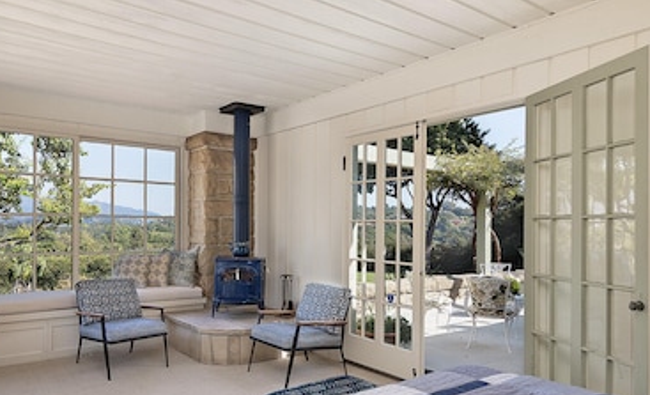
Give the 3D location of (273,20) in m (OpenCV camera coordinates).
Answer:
(-0.34, -1.16, 3.41)

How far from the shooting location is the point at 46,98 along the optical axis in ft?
17.2

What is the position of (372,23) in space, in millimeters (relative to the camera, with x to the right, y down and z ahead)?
(319, -1155, 3478)

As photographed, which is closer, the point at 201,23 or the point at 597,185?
the point at 597,185

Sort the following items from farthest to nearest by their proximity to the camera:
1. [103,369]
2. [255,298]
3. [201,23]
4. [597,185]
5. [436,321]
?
1. [436,321]
2. [255,298]
3. [103,369]
4. [201,23]
5. [597,185]

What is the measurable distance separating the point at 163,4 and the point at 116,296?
113 inches

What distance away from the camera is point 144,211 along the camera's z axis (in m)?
5.94

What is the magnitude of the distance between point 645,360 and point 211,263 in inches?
175

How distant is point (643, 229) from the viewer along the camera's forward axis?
242 cm

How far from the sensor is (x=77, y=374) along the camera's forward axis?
430 cm

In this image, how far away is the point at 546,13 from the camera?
3314 mm

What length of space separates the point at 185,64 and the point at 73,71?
106 cm

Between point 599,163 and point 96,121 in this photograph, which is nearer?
point 599,163

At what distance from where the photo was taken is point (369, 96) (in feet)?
15.5

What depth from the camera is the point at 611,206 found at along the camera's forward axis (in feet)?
8.83

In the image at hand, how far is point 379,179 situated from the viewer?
456cm

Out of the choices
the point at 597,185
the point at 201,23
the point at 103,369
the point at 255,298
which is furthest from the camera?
the point at 255,298

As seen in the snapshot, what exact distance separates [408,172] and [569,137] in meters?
1.52

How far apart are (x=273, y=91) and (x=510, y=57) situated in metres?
2.41

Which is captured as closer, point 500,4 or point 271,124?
point 500,4

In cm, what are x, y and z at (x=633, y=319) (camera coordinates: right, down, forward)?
(155, 62, 248)

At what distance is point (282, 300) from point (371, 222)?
1.65 meters

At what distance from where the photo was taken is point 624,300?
260cm
